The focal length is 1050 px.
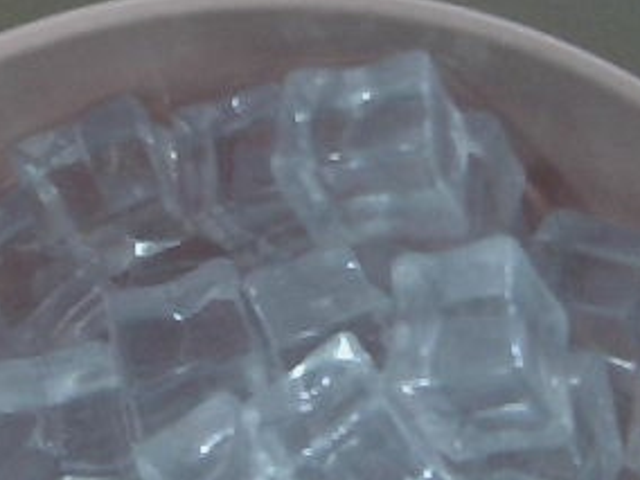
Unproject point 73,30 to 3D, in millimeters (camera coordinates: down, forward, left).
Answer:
(-26, 129, 31)

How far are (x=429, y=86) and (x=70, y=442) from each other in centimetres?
7.9

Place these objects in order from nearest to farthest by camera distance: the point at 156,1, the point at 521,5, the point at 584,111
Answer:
the point at 156,1
the point at 584,111
the point at 521,5

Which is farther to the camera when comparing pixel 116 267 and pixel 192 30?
pixel 116 267

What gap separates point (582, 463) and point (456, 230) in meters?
0.04

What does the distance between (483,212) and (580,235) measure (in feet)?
0.08

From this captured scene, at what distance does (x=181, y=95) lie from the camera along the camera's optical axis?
0.537ft

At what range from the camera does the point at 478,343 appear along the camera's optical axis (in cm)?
15.4

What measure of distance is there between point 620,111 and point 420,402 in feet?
0.16

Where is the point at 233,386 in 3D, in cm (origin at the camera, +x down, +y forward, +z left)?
(2.3, 16.9, 1.4)

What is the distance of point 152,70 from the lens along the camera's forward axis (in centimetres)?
15.3

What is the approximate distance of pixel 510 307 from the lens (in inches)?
6.01

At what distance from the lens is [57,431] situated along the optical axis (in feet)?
0.55

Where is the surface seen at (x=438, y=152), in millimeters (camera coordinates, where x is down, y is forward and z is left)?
(-13, 151, -17)

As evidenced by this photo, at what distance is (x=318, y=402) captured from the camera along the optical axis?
0.518ft

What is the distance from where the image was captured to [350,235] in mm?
161

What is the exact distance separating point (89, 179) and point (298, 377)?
4.5cm

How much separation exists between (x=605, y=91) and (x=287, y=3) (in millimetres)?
45

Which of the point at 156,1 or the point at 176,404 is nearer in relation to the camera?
the point at 156,1

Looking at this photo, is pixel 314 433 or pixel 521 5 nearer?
pixel 314 433

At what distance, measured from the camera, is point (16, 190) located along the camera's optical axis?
16.6 cm

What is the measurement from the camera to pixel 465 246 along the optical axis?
156 mm

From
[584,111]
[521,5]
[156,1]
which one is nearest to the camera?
[156,1]
